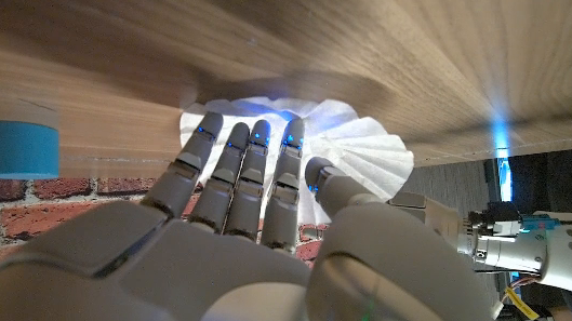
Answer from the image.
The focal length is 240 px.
Say whether the spot at <68, 157> sits closer to the lens than the bottle cap @ <21, 148> does. Answer yes or no.

No

Say whether the spot at <314, 92> sits closer to the lens than the spot at <75, 80> does. Answer yes or no.

No

Say whether the spot at <77, 134> sits closer to the lens than the spot at <88, 179> does. Answer yes or no.

Yes

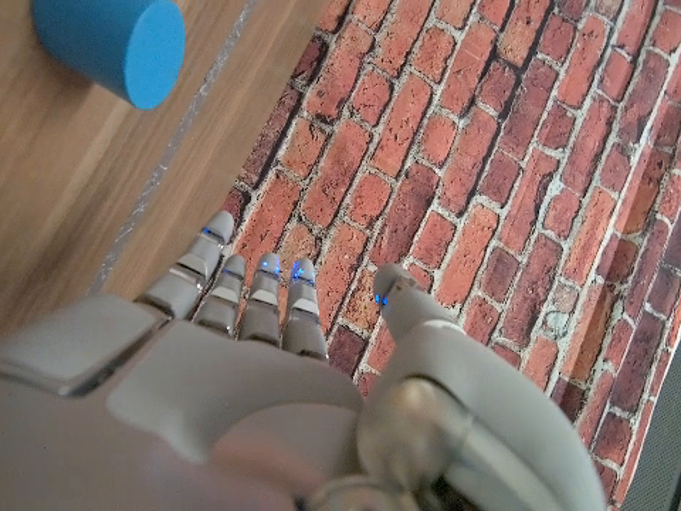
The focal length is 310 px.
Say whether the bottle cap @ <112, 46> sits closer to the lens than the spot at <558, 278> does. Answer yes or no.

Yes

Say whether the spot at <454, 74> sits closer to the lens than the spot at <134, 243> does. Answer yes or no.

No

Say whether the spot at <4, 27> sits closer to the lens than the spot at <54, 145> does. Answer yes or no.

Yes

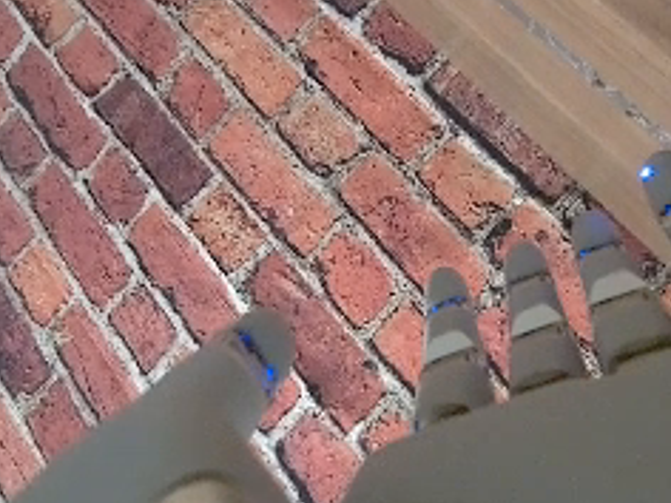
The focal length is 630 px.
Say whether the spot at <15, 129> sits closer to the lens than the spot at <288, 69> does. Answer yes or no.

No

Say whether the spot at <456, 160> sits closer to the lens than the spot at <669, 109> does. Answer yes or no.

No

Say whether the spot at <550, 194> sits closer to the lens than the spot at <146, 55> does. Answer yes or no.

Yes

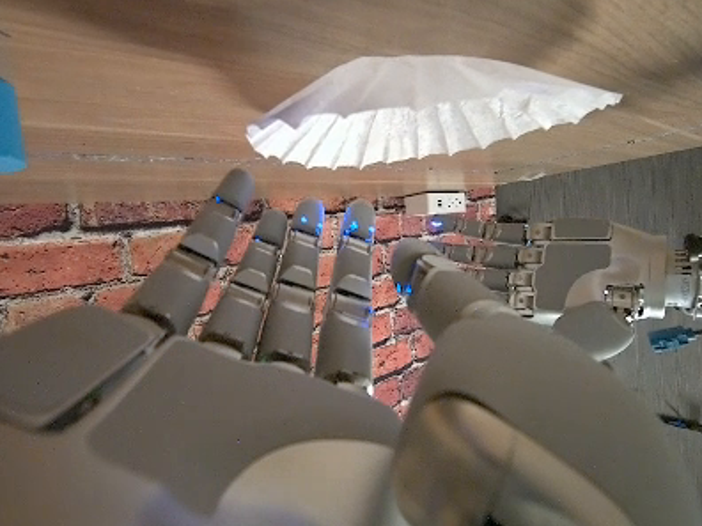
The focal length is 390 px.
Say whether the spot at <454, 18> sits closer to the lens than the spot at <403, 356> does. Answer yes or no.

Yes

Say whether the spot at <518, 224> sits closer to the lens than the spot at <628, 54> does. Answer yes or no.

No

Say whether the spot at <493, 11> sits closer to the lens than the spot at <139, 27> does. Answer yes or no.

No

